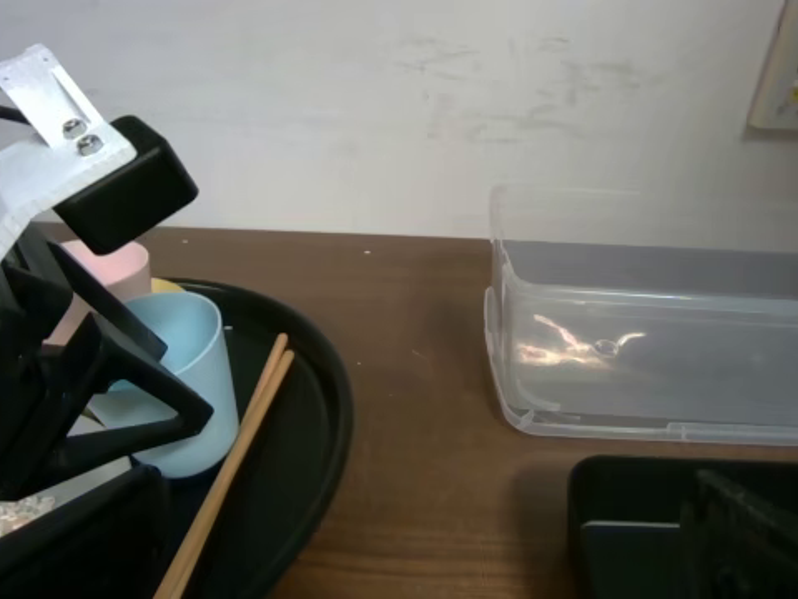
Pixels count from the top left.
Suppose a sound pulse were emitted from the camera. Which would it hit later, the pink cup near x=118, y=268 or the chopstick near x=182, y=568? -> The pink cup
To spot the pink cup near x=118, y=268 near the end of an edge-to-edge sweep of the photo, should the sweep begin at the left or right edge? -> Right
